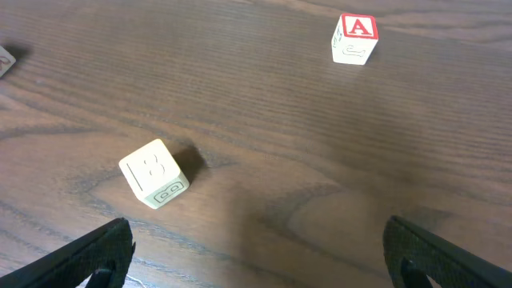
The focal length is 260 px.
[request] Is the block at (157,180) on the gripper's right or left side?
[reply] Left
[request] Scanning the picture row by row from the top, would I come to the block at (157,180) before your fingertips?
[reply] Yes
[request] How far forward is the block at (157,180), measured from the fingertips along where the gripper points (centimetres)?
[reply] 6.2 centimetres
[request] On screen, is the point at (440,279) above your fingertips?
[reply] No
